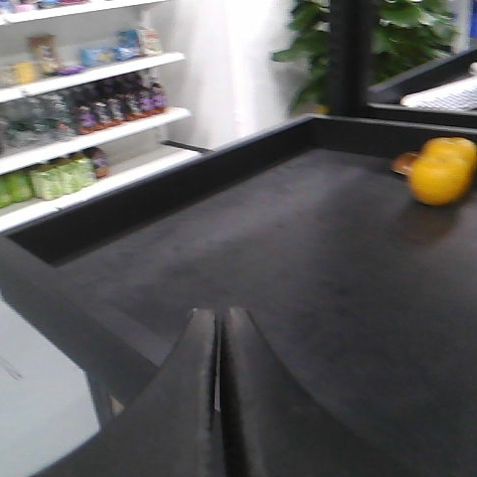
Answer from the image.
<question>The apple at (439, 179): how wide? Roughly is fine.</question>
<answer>9 cm</answer>
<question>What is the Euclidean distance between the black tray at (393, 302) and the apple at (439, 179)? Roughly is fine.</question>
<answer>About 27 cm.</answer>
